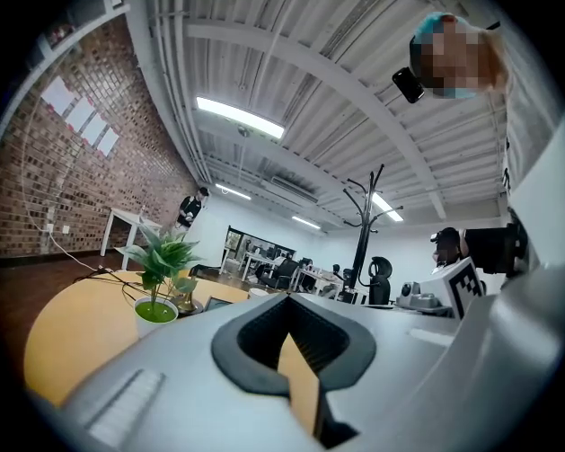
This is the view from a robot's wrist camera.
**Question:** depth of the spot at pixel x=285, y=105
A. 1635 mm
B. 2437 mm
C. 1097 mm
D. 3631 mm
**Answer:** A

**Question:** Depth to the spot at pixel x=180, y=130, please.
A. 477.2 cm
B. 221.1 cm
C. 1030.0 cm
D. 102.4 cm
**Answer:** B

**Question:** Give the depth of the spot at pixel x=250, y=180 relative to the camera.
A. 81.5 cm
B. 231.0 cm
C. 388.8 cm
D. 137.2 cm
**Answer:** C

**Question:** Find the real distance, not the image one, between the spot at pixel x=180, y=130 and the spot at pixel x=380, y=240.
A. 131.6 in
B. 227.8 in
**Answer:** B

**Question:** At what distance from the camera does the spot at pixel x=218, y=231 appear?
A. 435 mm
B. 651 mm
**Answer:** A

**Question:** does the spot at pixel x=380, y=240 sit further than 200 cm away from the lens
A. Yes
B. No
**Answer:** A

